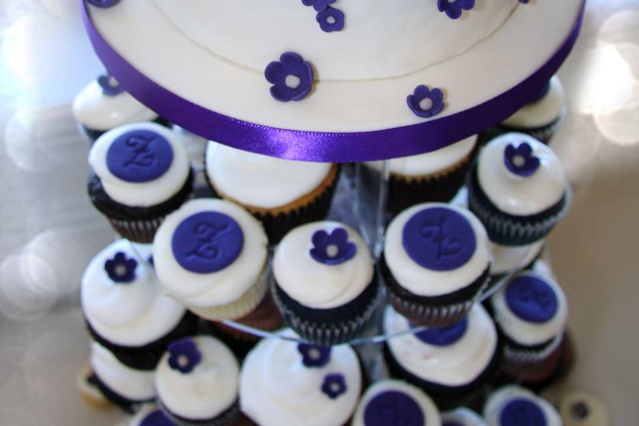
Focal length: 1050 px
What's the distance from my viewpoint to the cupcake with flower topper at pixel (130, 306)? Measure in cm. approx. 62.6cm
The cupcake at pixel (271, 187) is how far from the camera? Measure in cm. approx. 58.5cm
Need depth of the surface at (488, 35) from the camera. Measure in cm. approx. 48.6cm
Is the dark brown cupcake liner at pixel (148, 349) more than 150cm from where the picture was taken? no
Tell me the distance from the viewpoint to the purple flower with white center at pixel (289, 77). Measure in cm. approx. 46.3cm
What's the distance to the surface at (466, 94) from the camera position? Measure in cm. approx. 47.2cm
How far away from the viewer does the surface at (492, 168) sit? Measure in cm. approx. 60.8cm
How far does the surface at (492, 168) sit from the purple flower with white center at pixel (289, 77)? Measure in cm. approx. 18.7cm
